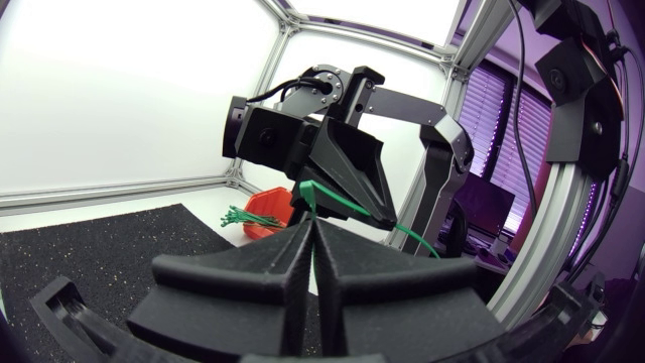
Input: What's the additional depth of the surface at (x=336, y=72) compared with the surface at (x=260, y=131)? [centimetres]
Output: 5.0 centimetres
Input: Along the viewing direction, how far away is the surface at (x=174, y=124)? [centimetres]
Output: 62.7 centimetres
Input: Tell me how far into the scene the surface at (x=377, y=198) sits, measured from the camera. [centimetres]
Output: 11.9 centimetres
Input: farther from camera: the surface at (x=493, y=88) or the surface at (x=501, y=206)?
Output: the surface at (x=493, y=88)
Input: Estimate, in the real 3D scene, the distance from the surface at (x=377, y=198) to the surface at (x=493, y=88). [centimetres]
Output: 291.6 centimetres
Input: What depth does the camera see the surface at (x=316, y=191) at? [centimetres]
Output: 14.2 centimetres
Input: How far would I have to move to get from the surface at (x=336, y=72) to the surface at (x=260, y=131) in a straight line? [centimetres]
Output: 10.8 centimetres
